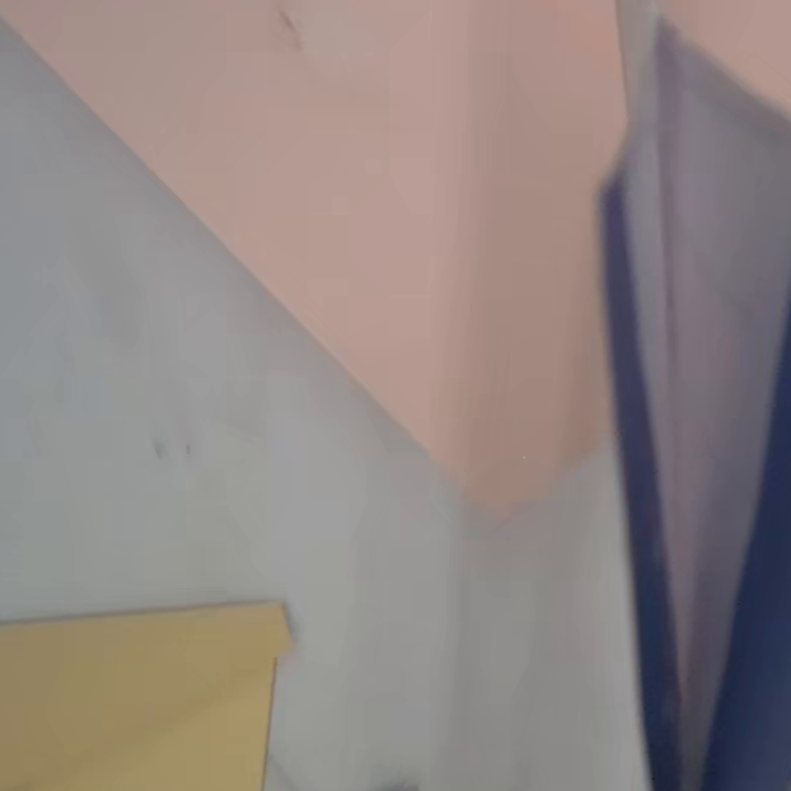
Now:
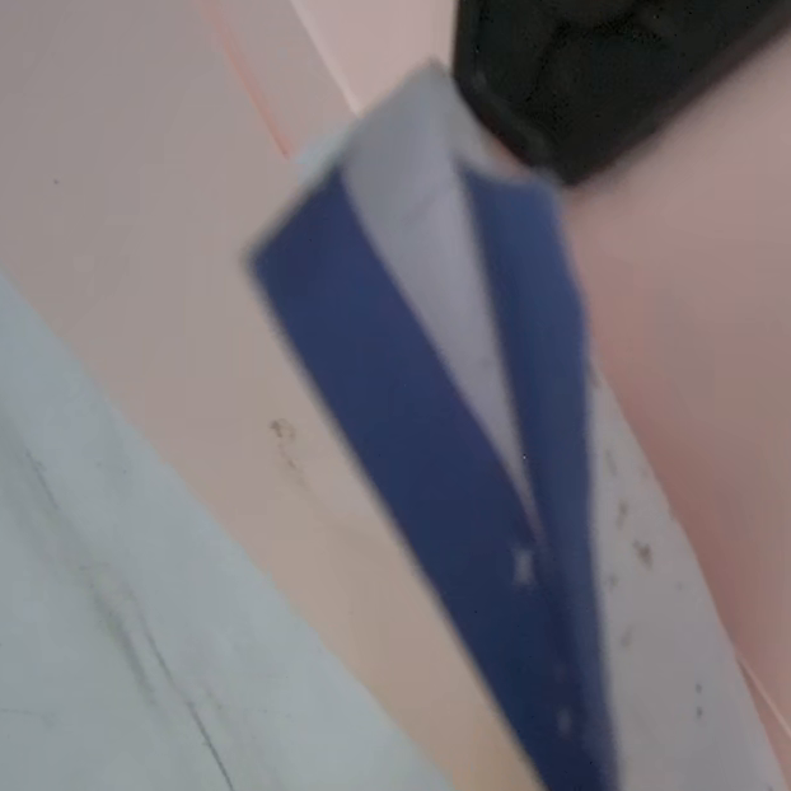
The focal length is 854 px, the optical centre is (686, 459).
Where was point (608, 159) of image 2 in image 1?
moved
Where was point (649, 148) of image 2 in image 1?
moved
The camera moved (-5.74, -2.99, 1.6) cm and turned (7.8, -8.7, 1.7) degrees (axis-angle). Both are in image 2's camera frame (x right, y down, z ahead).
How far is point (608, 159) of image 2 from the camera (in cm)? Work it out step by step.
Match in image 1: it moved, so can't triangulate
Estimated depth ≈ 8.4 cm
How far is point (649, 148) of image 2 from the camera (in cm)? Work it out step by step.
Match in image 1: it moved, so can't triangulate
Estimated depth ≈ 8.4 cm
